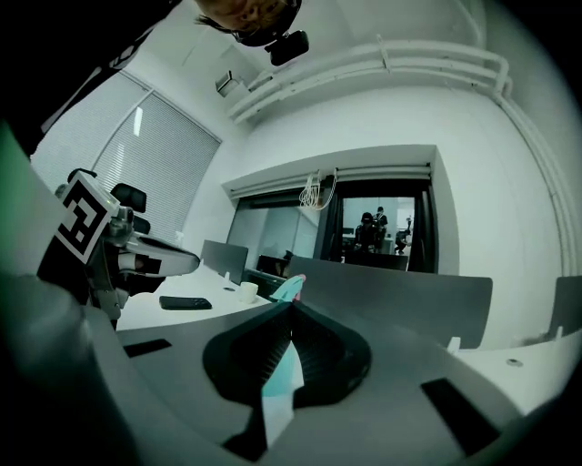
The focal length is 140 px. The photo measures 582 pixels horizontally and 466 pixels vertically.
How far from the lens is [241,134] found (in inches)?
69.96

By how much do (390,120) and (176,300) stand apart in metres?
1.547

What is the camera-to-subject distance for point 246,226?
1.808 metres

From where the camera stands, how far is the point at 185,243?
1.351 metres

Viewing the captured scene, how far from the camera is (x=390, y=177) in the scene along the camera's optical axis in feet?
2.635

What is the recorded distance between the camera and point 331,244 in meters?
1.025

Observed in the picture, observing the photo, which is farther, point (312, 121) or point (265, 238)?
point (265, 238)

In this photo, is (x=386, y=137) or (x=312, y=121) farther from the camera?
(x=312, y=121)

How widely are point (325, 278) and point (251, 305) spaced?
0.332 m

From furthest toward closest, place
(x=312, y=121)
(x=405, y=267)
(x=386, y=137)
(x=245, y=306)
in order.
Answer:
1. (x=312, y=121)
2. (x=405, y=267)
3. (x=386, y=137)
4. (x=245, y=306)

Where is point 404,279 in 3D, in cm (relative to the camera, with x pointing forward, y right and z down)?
(36.0, 36.1, 14.5)

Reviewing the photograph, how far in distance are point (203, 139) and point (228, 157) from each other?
41.6 centimetres

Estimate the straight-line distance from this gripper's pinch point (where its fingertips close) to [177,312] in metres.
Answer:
0.411

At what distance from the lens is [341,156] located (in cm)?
87.0

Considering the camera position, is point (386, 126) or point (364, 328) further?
point (386, 126)

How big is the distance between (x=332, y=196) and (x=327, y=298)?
0.807 metres

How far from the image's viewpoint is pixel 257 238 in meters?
1.667

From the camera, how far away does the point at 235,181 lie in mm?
1514

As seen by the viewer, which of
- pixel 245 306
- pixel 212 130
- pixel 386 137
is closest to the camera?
pixel 245 306

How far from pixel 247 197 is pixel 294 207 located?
30.67 inches

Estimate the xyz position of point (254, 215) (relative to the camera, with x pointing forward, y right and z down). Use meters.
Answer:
(1.817, -0.513, -0.265)

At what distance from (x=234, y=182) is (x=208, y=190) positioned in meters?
0.351

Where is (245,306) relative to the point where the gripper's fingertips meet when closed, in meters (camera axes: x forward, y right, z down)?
(0.409, -0.187, 0.242)

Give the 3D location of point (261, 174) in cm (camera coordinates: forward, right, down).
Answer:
(129.5, -30.6, -60.6)

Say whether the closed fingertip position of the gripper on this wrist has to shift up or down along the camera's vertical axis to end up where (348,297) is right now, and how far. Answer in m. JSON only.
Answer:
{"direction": "down", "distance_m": 0.169}

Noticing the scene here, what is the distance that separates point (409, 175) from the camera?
0.731m

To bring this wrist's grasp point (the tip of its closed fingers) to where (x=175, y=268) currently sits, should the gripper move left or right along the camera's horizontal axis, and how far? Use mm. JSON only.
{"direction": "left", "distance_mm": 138}
